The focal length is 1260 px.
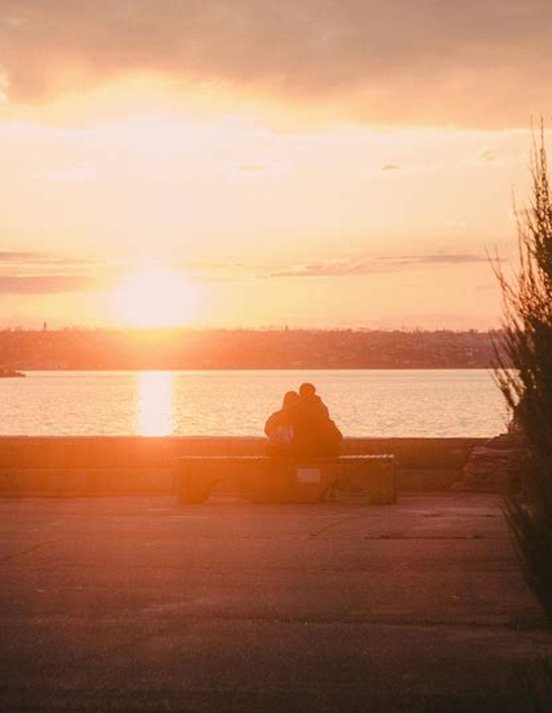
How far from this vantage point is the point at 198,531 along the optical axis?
1364 cm

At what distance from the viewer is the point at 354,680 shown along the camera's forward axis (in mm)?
7002

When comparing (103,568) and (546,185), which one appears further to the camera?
(103,568)

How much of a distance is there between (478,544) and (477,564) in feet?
4.35

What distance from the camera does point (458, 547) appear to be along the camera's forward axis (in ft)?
39.8

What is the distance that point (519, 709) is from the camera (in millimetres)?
6438

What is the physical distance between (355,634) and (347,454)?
480 inches

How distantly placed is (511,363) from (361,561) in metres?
5.09

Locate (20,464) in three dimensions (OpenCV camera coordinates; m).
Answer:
(-4.13, 1.74, 20.40)

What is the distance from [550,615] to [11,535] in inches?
333

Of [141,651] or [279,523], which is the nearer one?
[141,651]

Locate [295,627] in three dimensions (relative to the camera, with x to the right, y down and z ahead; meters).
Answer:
(0.13, 1.78, 8.30)

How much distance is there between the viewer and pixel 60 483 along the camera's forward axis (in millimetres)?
19669

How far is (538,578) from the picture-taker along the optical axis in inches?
237

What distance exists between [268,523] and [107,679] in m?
7.50

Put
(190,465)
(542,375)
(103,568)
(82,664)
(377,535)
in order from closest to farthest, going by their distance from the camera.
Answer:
(542,375) → (82,664) → (103,568) → (377,535) → (190,465)

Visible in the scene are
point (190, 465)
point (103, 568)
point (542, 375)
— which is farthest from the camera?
point (190, 465)

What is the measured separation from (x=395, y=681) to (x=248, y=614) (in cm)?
195

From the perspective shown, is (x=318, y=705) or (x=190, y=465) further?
(x=190, y=465)

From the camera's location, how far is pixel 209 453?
67.8ft

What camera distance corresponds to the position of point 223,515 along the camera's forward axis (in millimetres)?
15520

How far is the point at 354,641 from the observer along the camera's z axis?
793 centimetres

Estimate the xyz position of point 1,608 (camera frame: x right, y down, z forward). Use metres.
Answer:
(-1.97, 1.81, 9.08)
